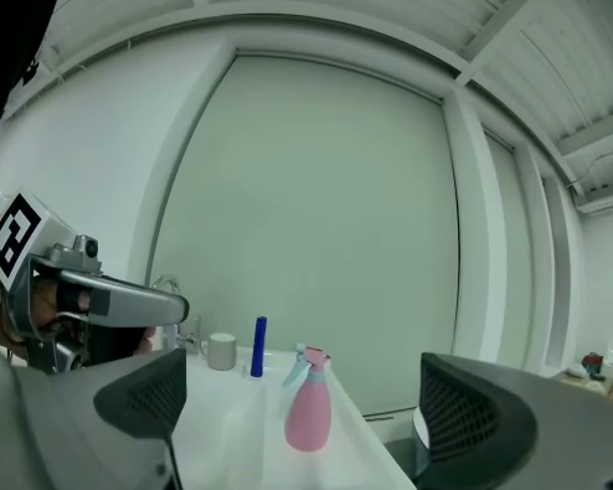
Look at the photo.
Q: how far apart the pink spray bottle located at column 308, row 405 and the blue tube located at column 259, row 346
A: The distance is about 10.7 inches.
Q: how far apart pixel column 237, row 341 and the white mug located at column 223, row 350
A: The distance is about 8.8 inches.
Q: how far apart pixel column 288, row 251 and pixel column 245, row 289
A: The distance is about 9.1 inches.
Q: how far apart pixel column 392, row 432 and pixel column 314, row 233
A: The distance is about 35.9 inches.
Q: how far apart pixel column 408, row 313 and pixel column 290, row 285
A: The distance is about 22.4 inches.
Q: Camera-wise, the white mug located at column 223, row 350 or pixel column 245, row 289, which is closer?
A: I'd say the white mug located at column 223, row 350.
